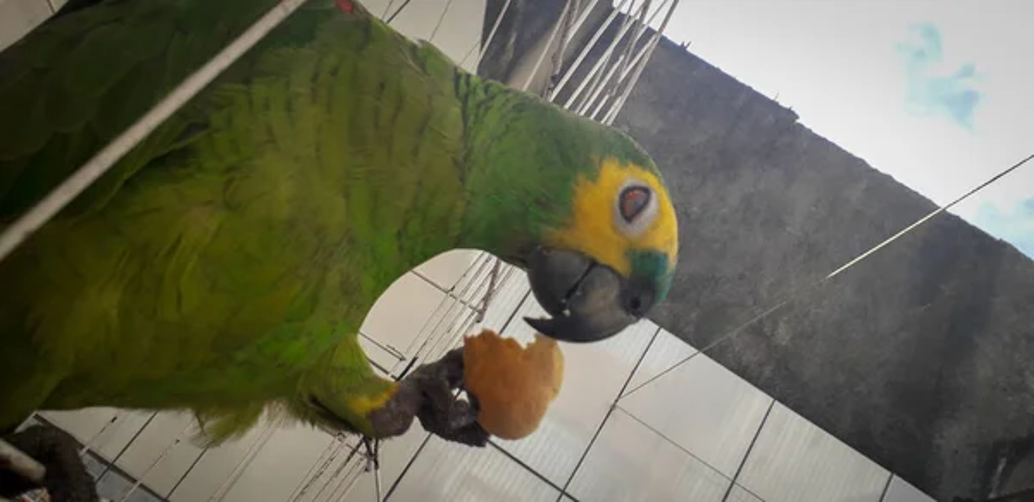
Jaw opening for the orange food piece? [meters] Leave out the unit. 0.030
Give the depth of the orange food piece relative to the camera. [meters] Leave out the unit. 0.279
